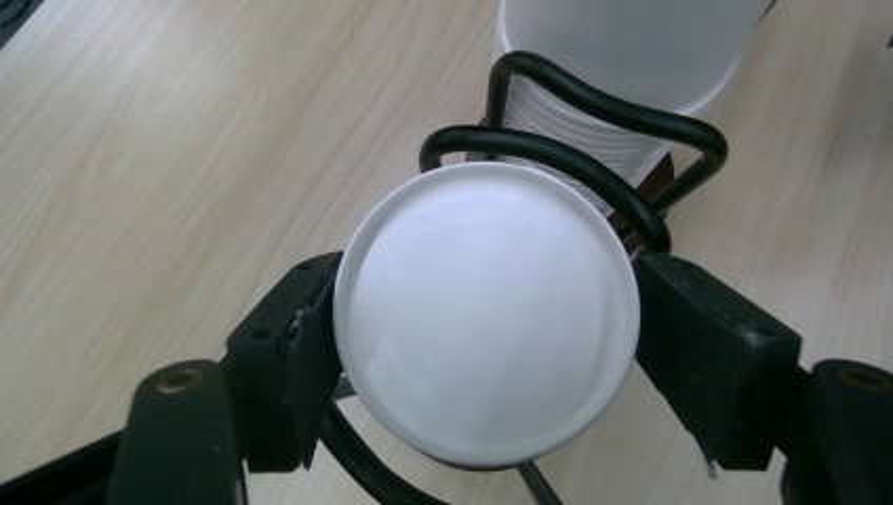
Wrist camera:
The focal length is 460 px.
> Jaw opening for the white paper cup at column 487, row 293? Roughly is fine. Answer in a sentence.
The white paper cup at column 487, row 293 is roughly 5cm across.
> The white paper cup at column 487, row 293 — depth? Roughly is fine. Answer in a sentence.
The camera is separated from the white paper cup at column 487, row 293 by 8cm.
